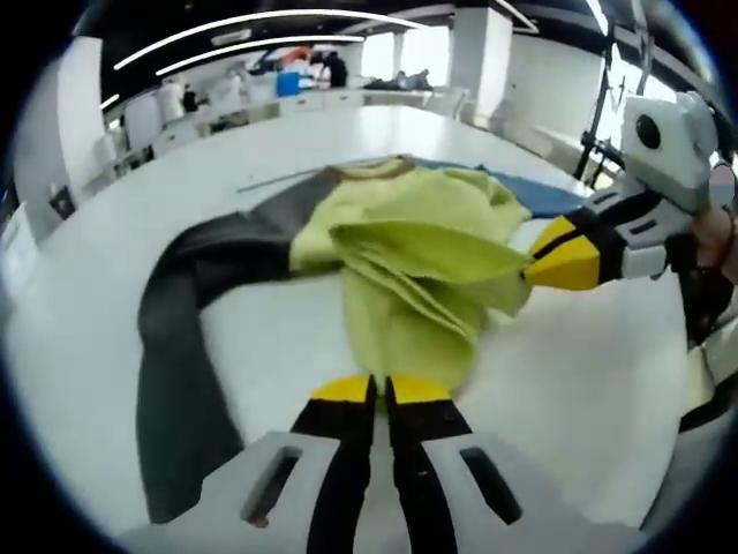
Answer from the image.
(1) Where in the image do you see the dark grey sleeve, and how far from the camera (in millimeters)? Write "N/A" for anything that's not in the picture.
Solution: (172, 335), 117 millimetres
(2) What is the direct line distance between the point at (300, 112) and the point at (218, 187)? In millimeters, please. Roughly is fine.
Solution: 1952 millimetres
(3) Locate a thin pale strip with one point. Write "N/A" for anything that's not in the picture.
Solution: (288, 178)
